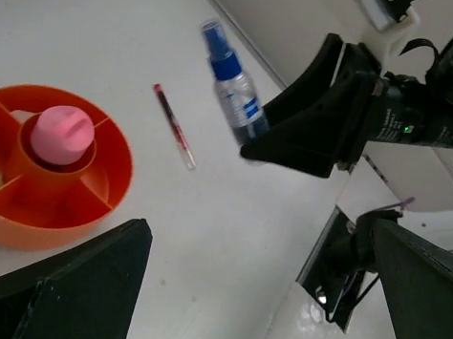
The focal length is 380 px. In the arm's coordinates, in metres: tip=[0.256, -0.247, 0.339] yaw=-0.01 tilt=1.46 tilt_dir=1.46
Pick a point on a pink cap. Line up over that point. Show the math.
Pink cap: pixel (63, 132)
Going straight down, the gripper lands at: (67, 334)
Offset right in the picture ~ -0.068 m
Offset up in the picture ~ 0.125 m
Picture right, in the arm's axes = (cos(yaw), sin(yaw)) = (cos(-0.01), sin(-0.01)) = (1.000, -0.010)
Picture up, in the arm's axes = (-sin(yaw), cos(yaw)) = (0.010, 1.000)
Move = offset right * picture right + offset up * picture up = -0.068 * (1.000, -0.010) + 0.125 * (0.010, 1.000) = (-0.067, 0.126) m
New position = tip + move = (0.256, -0.247) + (-0.067, 0.126) = (0.189, -0.121) m
Distance to move = sqrt((-0.067)**2 + 0.126**2) = 0.143 m
Lined up already (within 0.02 m)? 0.143 >= 0.02, so no
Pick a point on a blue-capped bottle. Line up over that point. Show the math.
Blue-capped bottle: pixel (235, 90)
Going straight down, the gripper lands at: (67, 334)
Offset right in the picture ~ 0.031 m
Offset up in the picture ~ 0.156 m
Picture right, in the arm's axes = (cos(yaw), sin(yaw)) = (cos(-0.01), sin(-0.01)) = (1.000, -0.010)
Picture up, in the arm's axes = (-sin(yaw), cos(yaw)) = (0.010, 1.000)
Move = offset right * picture right + offset up * picture up = 0.031 * (1.000, -0.010) + 0.156 * (0.010, 1.000) = (0.033, 0.156) m
New position = tip + move = (0.256, -0.247) + (0.033, 0.156) = (0.289, -0.091) m
Distance to move = sqrt(0.033**2 + 0.156**2) = 0.159 m
Lined up already (within 0.02 m)? 0.159 >= 0.02, so no
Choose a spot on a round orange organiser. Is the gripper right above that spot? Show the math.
Round orange organiser: pixel (31, 204)
Going straight down, the gripper lands at: (67, 334)
Offset right in the picture ~ -0.069 m
Offset up in the picture ~ 0.107 m
Picture right, in the arm's axes = (cos(yaw), sin(yaw)) = (cos(-0.01), sin(-0.01)) = (1.000, -0.010)
Picture up, in the arm's axes = (-sin(yaw), cos(yaw)) = (0.010, 1.000)
Move = offset right * picture right + offset up * picture up = -0.069 * (1.000, -0.010) + 0.107 * (0.010, 1.000) = (-0.068, 0.108) m
New position = tip + move = (0.256, -0.247) + (-0.068, 0.108) = (0.188, -0.139) m
Distance to move = sqrt((-0.068)**2 + 0.108**2) = 0.128 m
Lined up (within 0.02 m)? 0.128 >= 0.02, so no
